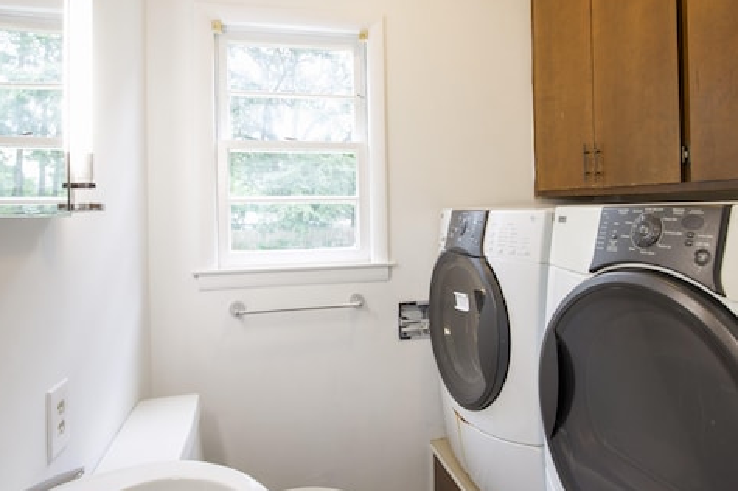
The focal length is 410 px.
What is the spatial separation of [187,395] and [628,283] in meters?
1.54

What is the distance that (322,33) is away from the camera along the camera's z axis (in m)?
1.77

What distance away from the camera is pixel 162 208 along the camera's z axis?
65.0 inches

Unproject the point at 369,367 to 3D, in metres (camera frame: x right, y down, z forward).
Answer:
(0.00, 0.52, 1.85)

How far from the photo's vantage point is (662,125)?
4.31 ft

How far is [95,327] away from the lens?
1.15 meters

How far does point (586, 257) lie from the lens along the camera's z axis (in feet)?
3.25

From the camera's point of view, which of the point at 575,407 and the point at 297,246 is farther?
the point at 297,246

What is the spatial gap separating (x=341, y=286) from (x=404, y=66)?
1.02 m

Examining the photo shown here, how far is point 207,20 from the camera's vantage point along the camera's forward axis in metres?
1.62

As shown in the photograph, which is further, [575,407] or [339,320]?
[339,320]

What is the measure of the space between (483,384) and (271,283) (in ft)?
2.95

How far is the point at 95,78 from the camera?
1.12 m

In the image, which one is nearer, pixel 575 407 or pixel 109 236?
pixel 575 407

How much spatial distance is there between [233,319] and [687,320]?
149cm

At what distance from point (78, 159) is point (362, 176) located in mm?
1114

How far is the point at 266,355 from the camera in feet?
5.74

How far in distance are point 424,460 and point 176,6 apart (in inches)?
85.8

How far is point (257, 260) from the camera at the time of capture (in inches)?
70.5

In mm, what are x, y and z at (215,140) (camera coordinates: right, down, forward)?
(-626, -434, 1686)

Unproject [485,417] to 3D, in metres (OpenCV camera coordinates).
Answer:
(0.39, 0.57, 1.42)

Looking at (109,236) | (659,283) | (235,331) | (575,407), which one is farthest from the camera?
(235,331)

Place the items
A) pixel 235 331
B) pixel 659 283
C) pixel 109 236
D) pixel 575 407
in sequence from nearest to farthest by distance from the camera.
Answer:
pixel 659 283 → pixel 575 407 → pixel 109 236 → pixel 235 331
